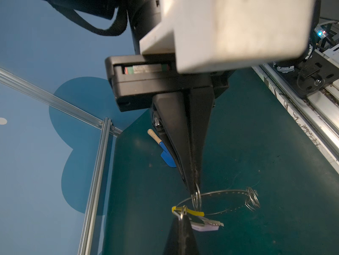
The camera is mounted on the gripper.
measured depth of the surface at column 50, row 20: 19.9 inches
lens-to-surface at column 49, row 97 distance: 26.0 inches
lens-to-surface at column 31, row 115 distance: 23.6 inches
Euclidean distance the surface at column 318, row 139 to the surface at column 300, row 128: 1.3 inches
